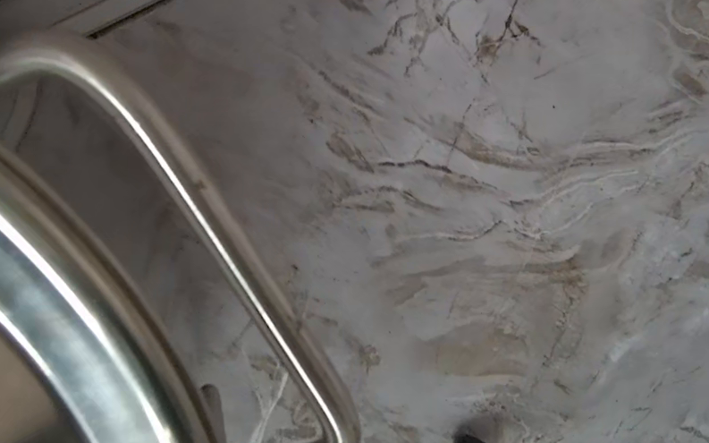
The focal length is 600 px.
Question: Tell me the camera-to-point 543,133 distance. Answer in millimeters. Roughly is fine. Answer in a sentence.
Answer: From the lens, point 543,133 is about 312mm away.

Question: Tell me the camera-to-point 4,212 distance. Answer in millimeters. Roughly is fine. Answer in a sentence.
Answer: From the lens, point 4,212 is about 101mm away.

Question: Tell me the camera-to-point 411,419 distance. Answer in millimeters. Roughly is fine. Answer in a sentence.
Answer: From the lens, point 411,419 is about 329mm away.

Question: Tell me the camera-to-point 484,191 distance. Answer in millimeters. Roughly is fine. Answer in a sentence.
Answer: From the lens, point 484,191 is about 311mm away.

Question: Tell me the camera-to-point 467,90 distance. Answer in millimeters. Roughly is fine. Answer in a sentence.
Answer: From the lens, point 467,90 is about 297mm away.

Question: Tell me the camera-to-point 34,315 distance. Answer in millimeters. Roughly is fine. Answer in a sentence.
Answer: From the lens, point 34,315 is about 115mm away.

